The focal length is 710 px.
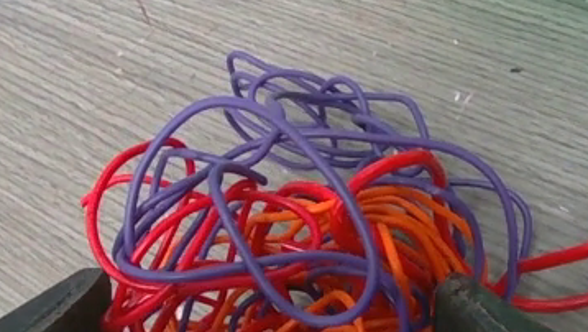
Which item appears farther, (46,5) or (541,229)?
(46,5)

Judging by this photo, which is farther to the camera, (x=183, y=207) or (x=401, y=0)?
(x=401, y=0)

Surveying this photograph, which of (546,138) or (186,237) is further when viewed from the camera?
(546,138)

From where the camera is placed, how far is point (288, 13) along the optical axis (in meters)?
0.229

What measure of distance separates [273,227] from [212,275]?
0.83 inches

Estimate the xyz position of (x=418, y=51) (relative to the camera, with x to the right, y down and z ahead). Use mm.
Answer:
(36, -33, 207)

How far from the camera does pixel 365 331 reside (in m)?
0.127

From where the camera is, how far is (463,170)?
190 mm

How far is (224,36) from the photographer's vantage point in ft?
0.772

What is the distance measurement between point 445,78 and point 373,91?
21 millimetres

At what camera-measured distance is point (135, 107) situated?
240mm

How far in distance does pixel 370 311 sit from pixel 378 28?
0.348 feet

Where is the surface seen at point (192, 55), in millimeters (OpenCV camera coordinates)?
(-34, -37, 238)

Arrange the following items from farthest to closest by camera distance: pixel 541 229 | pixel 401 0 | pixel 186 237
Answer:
pixel 401 0
pixel 541 229
pixel 186 237

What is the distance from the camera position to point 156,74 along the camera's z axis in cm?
24.1

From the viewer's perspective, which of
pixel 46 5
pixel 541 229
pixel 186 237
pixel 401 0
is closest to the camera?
pixel 186 237

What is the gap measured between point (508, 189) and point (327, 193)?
0.065 metres

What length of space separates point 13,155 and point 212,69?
0.268 feet

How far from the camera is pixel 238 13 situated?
0.775 feet

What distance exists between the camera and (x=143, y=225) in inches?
5.69

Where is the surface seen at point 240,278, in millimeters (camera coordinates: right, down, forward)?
(-10, 20, 127)

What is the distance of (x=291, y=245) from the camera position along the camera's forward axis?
0.138m

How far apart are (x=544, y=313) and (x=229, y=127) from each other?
0.106 m
